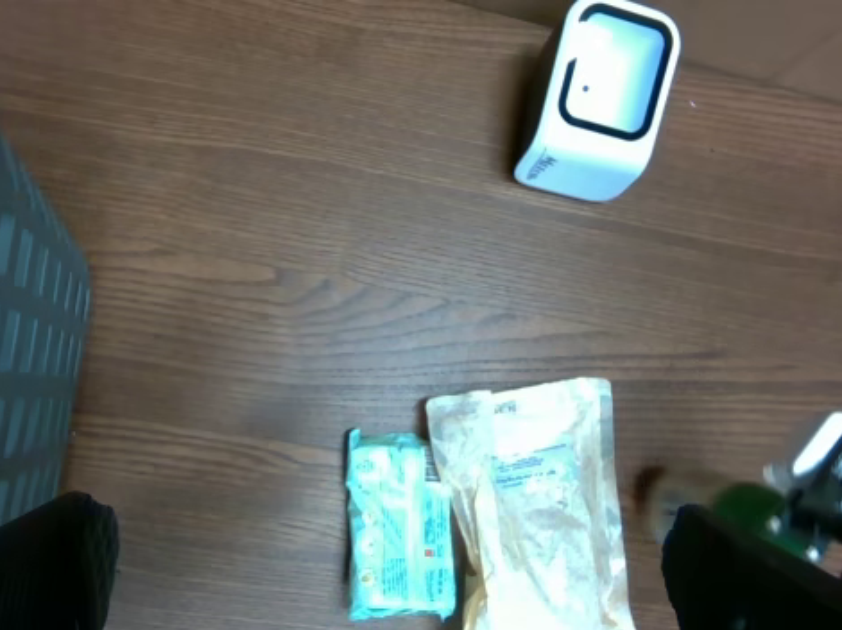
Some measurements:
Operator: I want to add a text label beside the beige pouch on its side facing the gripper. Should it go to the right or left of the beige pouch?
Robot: left
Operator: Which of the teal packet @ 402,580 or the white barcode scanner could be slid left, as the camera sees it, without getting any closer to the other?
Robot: the teal packet
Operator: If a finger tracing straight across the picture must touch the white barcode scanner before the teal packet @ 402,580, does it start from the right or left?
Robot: right
